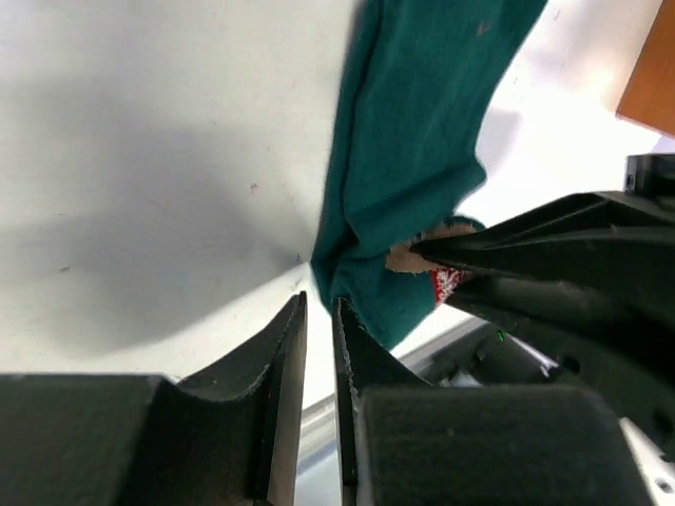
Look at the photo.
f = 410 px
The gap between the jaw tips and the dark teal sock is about 9.3 cm.
